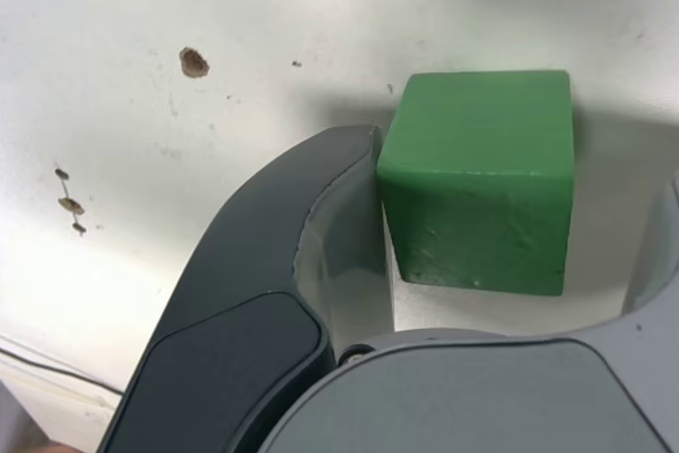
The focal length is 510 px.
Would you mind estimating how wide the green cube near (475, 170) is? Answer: approx. 3.8 centimeters
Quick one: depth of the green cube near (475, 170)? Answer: approx. 10.0 centimeters
